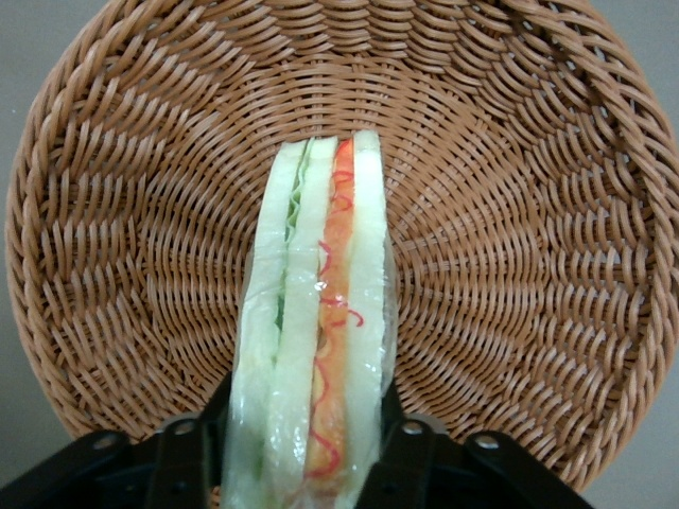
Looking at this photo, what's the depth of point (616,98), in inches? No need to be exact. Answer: 6 in
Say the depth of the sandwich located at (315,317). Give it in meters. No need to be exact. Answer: 0.13 m
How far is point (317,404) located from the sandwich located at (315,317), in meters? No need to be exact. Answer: 0.03 m
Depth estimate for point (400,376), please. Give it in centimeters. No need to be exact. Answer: 23 cm
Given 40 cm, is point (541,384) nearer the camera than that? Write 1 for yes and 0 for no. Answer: 1
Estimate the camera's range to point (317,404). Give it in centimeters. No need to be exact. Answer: 13 cm
